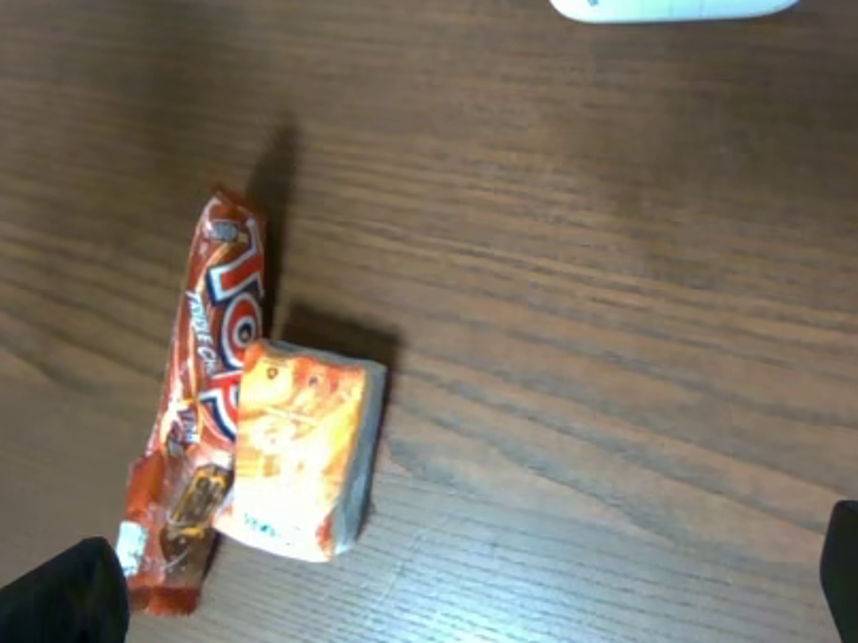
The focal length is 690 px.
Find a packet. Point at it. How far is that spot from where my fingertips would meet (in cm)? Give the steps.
Where the fingertips would meet: pixel (451, 582), depth ≈ 9.5 cm
Packet: pixel (184, 469), depth ≈ 26.9 cm
Forward = object depth − fingertip depth = 26.9 − 9.5 = 17.4 cm
Right of the fingertips ≈ -10.5 cm
Down from the fingertips ≈ 2.0 cm
Straight-line distance = √(forward² + right² + down²) = √(17.4² + (-10.5)² + 2.0²) = 20.4 cm
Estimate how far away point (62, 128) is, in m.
0.327
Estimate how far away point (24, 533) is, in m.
0.318
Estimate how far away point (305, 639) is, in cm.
27.7
